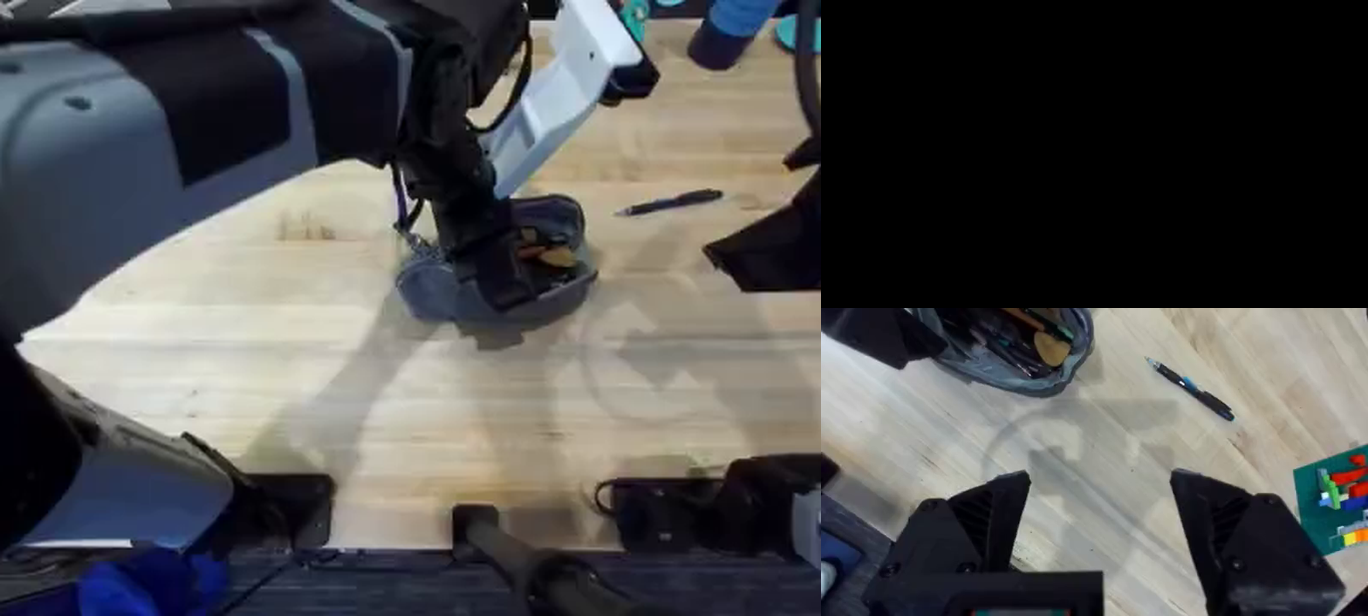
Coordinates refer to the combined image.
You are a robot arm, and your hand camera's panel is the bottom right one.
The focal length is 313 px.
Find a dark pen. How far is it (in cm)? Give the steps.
Pixel: (1190, 387)
Endpoints: (1149, 358), (1234, 418)
Size in pixels = sqrt((1234 - 1149)**2 + (418 - 358)**2) = 104 px
Actual size ~ 14.2 cm
Depth = focal length * actual size / size in pixels = 313 * 14.2 / 104 = 42.7 cm
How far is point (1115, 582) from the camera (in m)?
0.461
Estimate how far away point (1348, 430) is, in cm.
46.0
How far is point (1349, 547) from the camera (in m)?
0.508
